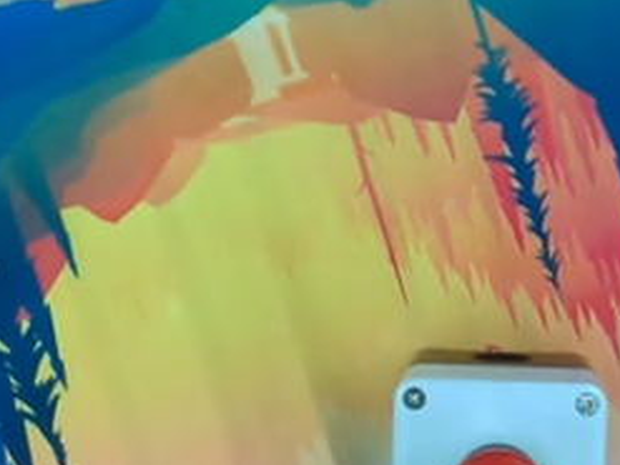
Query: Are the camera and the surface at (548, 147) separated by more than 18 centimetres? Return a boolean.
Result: true
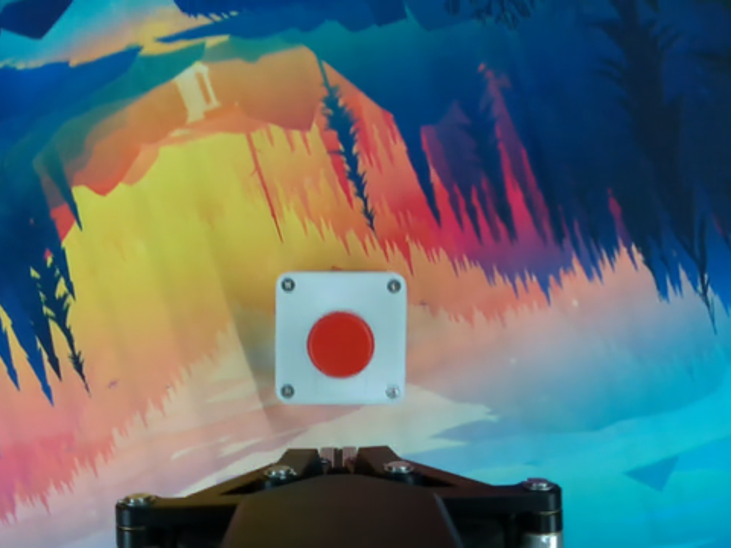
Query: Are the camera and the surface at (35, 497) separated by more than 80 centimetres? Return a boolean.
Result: false
